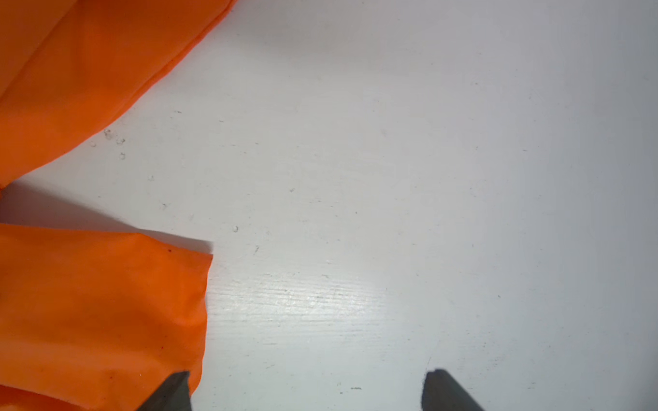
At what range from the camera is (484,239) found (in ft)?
0.939

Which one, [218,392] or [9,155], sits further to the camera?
[218,392]

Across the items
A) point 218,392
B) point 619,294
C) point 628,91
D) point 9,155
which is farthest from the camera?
point 619,294

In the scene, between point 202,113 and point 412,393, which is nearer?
point 202,113

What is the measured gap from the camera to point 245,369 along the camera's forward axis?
24.5cm

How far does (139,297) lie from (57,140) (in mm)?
96

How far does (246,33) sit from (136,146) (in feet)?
0.300

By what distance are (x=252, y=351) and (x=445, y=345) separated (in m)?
0.174

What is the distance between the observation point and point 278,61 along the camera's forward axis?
202mm

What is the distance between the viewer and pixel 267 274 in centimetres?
23.3

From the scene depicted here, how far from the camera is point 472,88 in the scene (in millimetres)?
248

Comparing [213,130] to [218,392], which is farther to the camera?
[218,392]

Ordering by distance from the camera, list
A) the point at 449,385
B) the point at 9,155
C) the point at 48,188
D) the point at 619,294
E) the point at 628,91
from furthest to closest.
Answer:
the point at 619,294, the point at 628,91, the point at 48,188, the point at 9,155, the point at 449,385

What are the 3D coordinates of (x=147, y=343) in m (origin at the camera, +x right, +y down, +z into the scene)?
(-0.115, 0.081, 0.199)

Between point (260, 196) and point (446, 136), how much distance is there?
0.146m

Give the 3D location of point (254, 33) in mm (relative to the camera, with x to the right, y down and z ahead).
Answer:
(-45, -98, 194)

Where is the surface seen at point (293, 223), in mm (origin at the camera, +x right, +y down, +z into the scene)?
(-26, 12, 230)

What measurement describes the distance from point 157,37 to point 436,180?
0.683ft

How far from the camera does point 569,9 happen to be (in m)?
0.258

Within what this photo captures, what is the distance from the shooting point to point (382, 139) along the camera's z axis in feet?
0.773

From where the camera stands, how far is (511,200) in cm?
28.5

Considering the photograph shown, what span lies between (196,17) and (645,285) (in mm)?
495

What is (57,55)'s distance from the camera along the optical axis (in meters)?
0.150
